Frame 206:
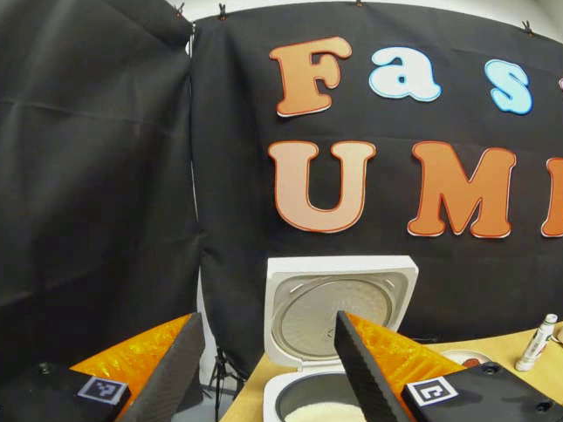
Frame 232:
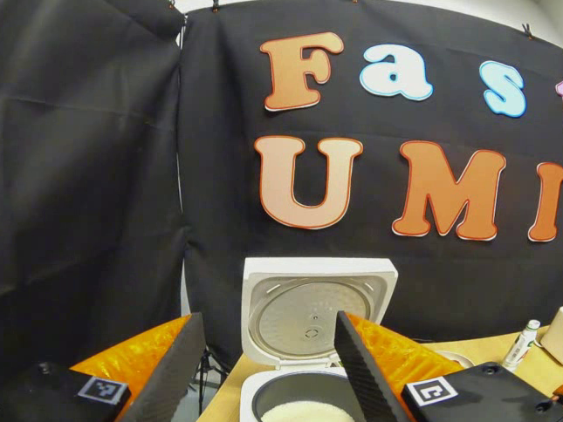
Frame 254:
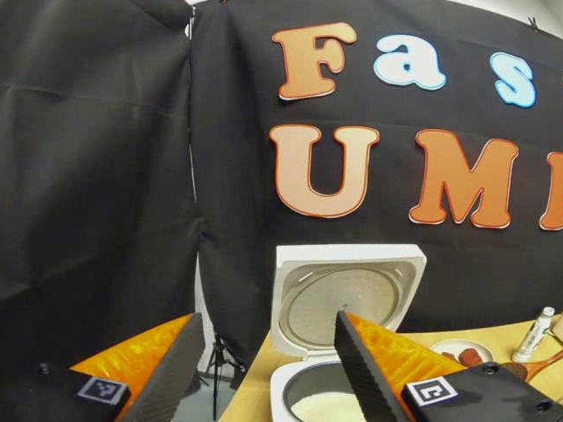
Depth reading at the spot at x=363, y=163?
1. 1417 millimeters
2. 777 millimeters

2.

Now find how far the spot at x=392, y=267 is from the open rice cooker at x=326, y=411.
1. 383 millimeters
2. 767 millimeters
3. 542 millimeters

1.

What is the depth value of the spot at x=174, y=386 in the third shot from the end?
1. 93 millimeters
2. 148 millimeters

1.

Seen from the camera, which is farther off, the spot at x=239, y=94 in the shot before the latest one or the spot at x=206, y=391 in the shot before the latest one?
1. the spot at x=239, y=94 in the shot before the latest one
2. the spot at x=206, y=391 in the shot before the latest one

2.

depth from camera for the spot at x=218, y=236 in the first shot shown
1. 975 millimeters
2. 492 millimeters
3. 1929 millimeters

1.

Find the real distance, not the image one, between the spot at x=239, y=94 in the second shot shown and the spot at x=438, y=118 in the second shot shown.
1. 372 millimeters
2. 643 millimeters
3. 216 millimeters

2.

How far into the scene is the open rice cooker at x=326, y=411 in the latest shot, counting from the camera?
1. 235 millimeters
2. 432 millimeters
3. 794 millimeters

2.

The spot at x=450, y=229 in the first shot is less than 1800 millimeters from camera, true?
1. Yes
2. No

1.

